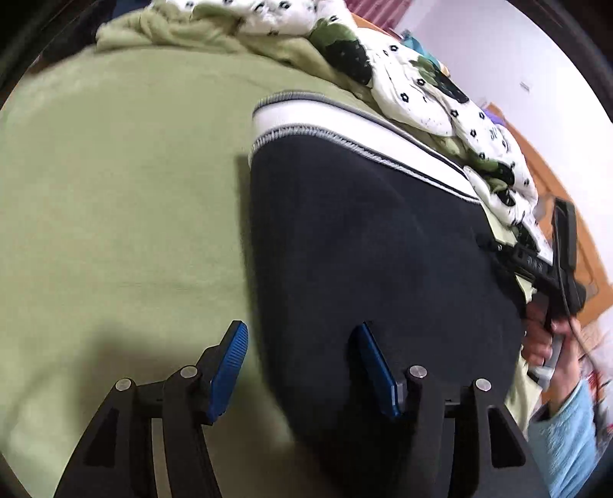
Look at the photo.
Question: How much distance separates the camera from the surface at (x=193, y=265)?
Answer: 5.0 inches.

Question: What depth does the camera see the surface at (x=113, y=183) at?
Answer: 4.9 inches.

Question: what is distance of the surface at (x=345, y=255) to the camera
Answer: 4.9 inches.

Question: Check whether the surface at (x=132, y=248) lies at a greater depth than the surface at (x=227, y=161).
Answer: No.

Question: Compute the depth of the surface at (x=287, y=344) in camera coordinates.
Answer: 4.1 inches.

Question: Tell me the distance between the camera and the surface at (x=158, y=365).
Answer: 3.7 inches.

